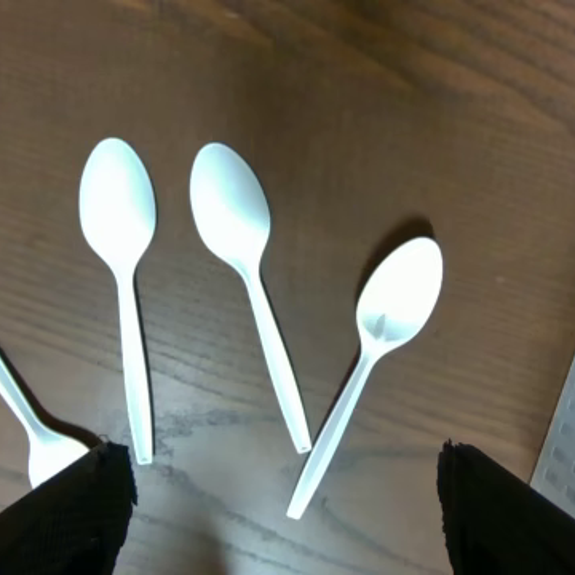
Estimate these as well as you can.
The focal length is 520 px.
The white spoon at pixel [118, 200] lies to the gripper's left.
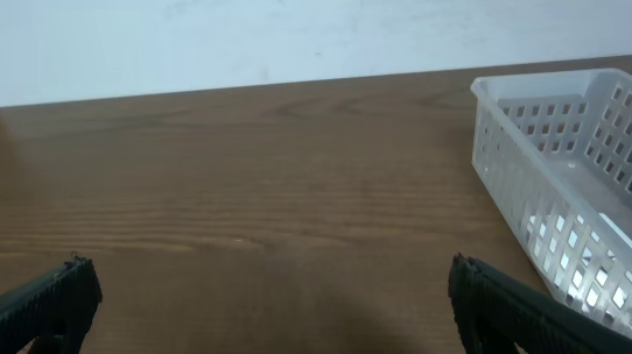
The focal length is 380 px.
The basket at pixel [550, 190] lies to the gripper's right.
